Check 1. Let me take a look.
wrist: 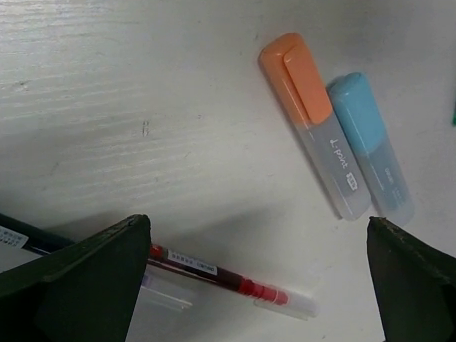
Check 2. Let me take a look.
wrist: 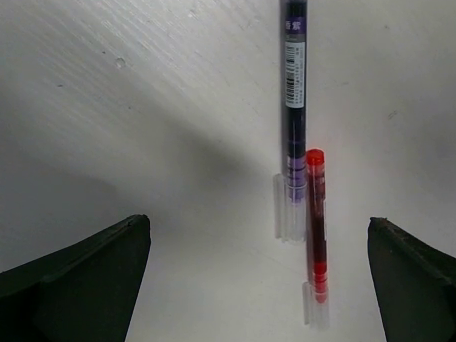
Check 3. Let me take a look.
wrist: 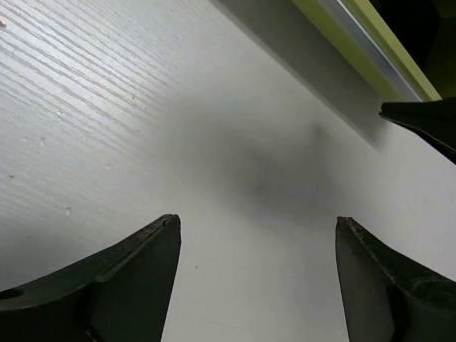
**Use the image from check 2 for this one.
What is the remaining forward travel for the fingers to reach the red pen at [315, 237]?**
Estimated 4.0 centimeters.

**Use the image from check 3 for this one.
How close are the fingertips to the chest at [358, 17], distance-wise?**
Approximately 17.9 centimeters.

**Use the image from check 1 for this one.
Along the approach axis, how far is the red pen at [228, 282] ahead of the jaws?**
About 0.9 centimeters.

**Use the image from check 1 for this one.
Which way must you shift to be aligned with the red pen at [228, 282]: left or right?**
I'd say left.

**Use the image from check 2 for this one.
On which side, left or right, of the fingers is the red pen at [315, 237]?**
Confirmed: right.

